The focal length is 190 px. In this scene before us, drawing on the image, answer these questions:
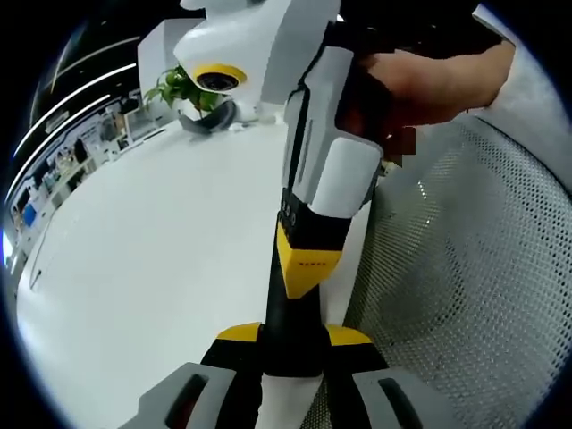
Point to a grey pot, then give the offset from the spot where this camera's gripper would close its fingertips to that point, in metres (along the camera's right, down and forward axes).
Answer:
(213, 119), offset (-0.251, -0.387, 0.340)

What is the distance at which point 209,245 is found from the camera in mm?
175

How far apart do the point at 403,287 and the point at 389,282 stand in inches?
0.63

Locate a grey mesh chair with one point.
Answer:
(465, 269)

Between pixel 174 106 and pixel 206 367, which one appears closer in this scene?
pixel 206 367

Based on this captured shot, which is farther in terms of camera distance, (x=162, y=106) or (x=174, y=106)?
(x=162, y=106)

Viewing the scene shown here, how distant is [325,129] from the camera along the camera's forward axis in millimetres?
50

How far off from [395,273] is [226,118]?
1.838 ft

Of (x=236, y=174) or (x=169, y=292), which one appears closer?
(x=169, y=292)

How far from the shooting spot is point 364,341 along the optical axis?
0.254 ft

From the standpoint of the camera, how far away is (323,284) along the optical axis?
14.7cm

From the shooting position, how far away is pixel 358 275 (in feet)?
0.548

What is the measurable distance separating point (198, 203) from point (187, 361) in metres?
0.190

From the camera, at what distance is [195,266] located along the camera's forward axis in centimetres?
15.7

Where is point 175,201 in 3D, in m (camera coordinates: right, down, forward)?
(-0.174, -0.041, 0.230)

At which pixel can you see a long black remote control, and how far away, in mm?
(290, 313), 106 mm

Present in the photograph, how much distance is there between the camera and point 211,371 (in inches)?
2.09

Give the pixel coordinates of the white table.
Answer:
(134, 269)

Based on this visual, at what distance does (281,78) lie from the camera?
0.221 ft

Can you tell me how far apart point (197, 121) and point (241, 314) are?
0.583m

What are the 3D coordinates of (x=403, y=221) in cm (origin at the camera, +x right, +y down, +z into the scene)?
(10.5, -0.8, 16.4)
